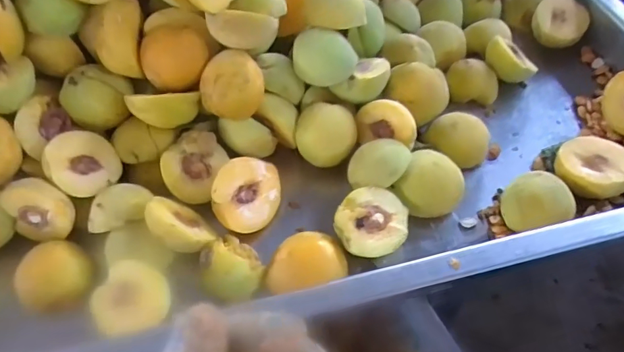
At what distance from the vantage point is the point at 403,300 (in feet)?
1.72

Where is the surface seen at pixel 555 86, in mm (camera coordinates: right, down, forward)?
(259, -95, 510)

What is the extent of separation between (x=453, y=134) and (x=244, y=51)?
0.678 ft

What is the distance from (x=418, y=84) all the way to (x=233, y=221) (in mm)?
213

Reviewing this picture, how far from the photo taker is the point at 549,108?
498 mm

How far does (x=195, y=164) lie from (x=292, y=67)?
12.6cm

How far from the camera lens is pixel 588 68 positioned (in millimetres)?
531

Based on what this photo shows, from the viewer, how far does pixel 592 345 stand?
2.334ft

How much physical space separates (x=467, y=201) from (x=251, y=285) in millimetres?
203

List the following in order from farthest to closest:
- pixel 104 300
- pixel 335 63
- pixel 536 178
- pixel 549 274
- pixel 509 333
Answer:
pixel 549 274 > pixel 509 333 > pixel 335 63 > pixel 536 178 > pixel 104 300

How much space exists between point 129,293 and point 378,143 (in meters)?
0.24

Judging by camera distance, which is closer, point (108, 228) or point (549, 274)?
point (108, 228)

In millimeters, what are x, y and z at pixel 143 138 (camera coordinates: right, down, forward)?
(-153, -34, 442)

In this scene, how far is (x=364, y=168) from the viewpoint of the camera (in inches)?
16.27

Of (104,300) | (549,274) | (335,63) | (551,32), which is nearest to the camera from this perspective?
(104,300)

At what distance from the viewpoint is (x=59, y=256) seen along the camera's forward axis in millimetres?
392

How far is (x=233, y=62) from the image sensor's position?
1.368 feet

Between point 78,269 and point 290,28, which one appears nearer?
point 78,269

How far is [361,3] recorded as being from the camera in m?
0.45

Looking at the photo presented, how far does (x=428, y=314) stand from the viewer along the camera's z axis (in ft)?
1.65

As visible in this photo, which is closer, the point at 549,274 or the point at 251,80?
the point at 251,80

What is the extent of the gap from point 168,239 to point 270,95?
157mm

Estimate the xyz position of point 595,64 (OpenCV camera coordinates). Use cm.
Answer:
(31.1, -12.2, 52.4)
